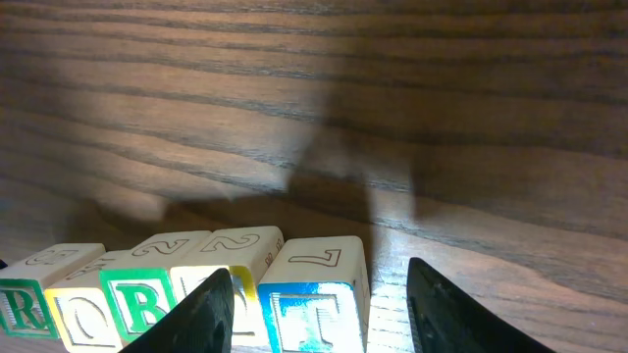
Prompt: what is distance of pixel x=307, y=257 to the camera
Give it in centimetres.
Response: 10.7

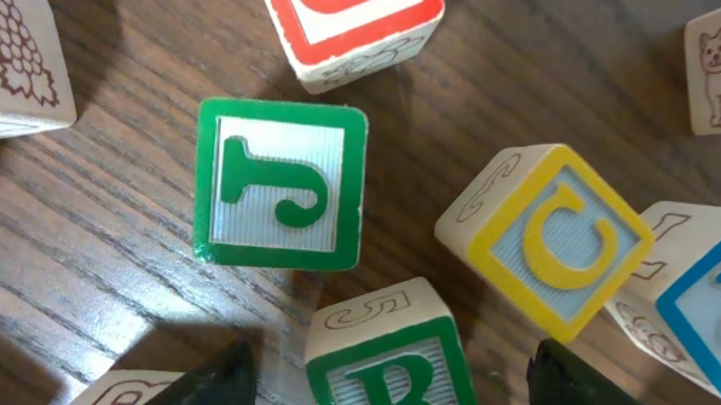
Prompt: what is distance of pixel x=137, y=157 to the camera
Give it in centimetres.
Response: 11.2

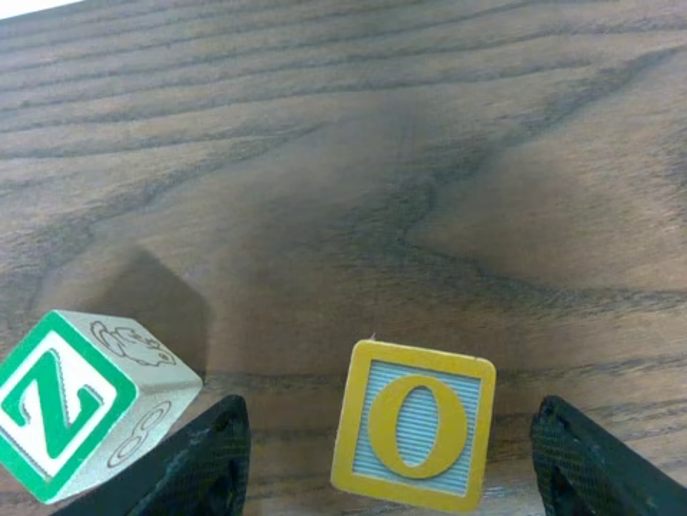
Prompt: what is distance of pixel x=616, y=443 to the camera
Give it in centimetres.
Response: 6.8

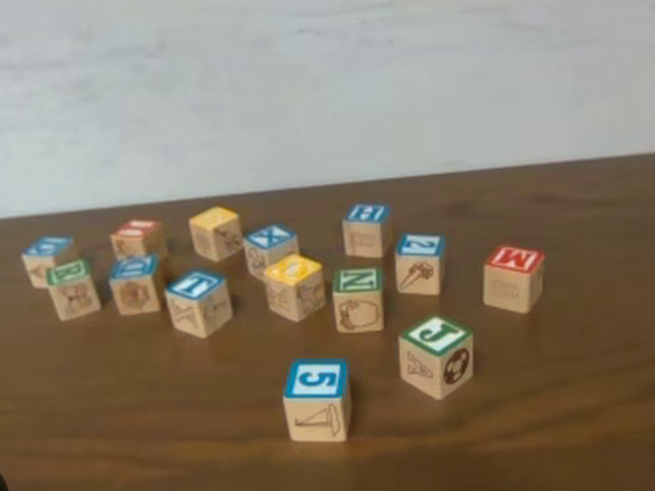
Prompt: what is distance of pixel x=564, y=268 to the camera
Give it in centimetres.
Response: 44.8

